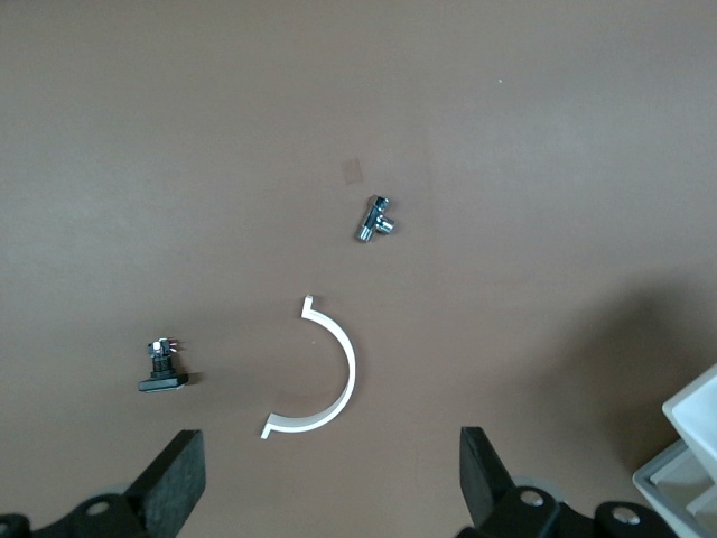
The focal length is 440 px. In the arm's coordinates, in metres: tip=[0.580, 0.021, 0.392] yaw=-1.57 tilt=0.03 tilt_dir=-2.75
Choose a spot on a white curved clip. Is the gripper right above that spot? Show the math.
White curved clip: pixel (277, 423)
Spot straight below the gripper: (350, 286)
Offset right in the picture ≈ -0.100 m
Offset up in the picture ≈ -0.176 m
Picture right, in the arm's axes = (cos(yaw), sin(yaw)) = (cos(-1.57), sin(-1.57)) = (0.001, -1.000)
Picture up, in the arm's axes = (-sin(yaw), cos(yaw)) = (1.000, 0.001)
Move = offset right × picture right + offset up × picture up = -0.100 × (0.001, -1.000) + (-0.176) × (1.000, 0.001) = (-0.176, 0.100) m
Target = tip + move = (0.580, 0.021) + (-0.176, 0.100) = (0.404, 0.121) m
Length of the move = √((-0.176)² + 0.100²) = 0.202 m
Lined up (within 0.02 m)? 0.202 ≥ 0.02, so no
